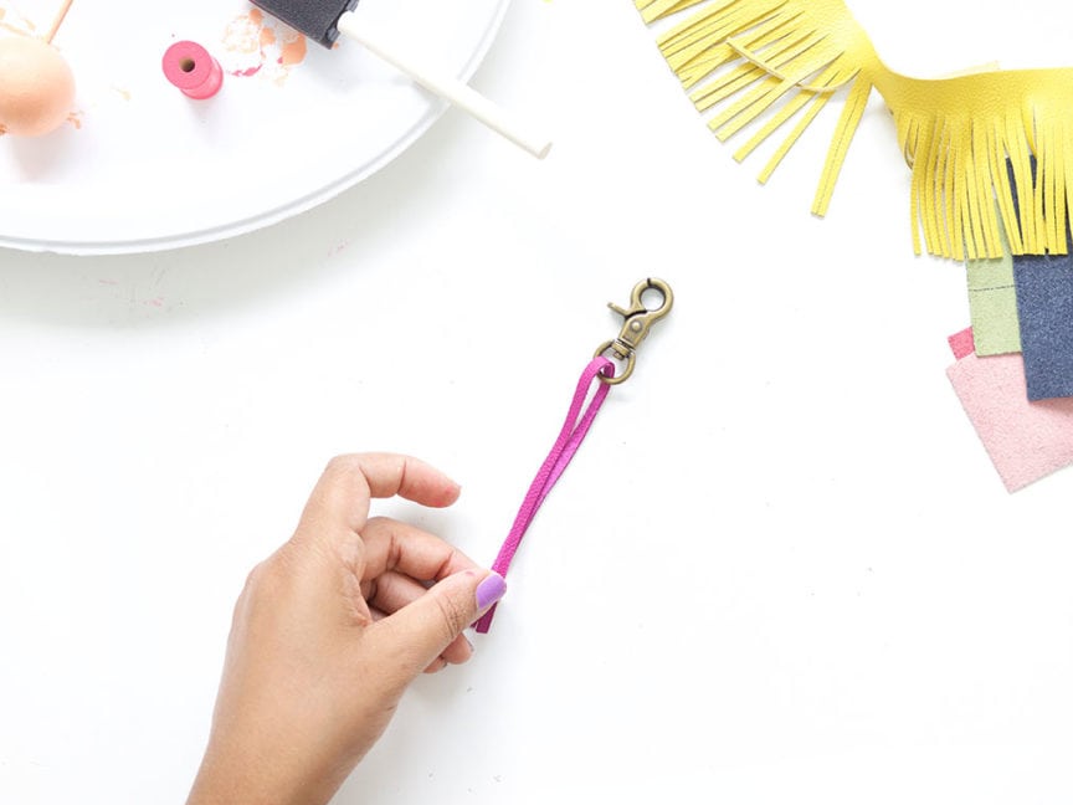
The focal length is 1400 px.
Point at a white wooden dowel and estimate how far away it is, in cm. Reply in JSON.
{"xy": [442, 83], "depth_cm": 62.5}
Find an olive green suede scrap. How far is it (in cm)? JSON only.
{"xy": [994, 306], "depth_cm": 66.3}
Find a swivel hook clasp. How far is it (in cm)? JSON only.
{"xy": [636, 326], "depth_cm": 65.9}
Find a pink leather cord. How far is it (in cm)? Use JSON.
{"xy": [552, 466], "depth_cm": 66.0}
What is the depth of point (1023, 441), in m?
0.66
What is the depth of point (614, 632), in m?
0.67
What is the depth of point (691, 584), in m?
0.67
